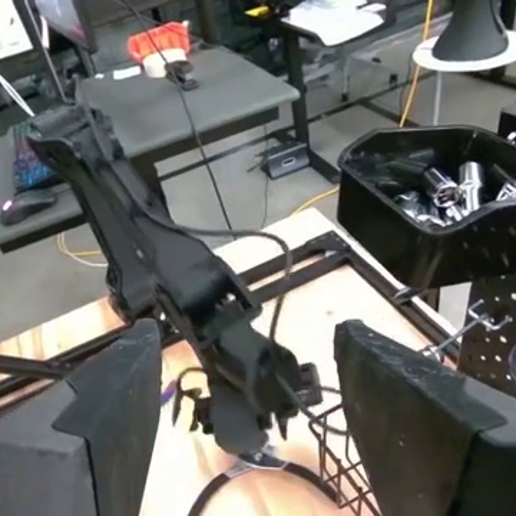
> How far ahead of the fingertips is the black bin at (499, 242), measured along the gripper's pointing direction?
The fingertips would draw even with the black bin after a forward move of 12.8 cm.
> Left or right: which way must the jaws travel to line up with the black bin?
Measured against the claw, the black bin lies right.
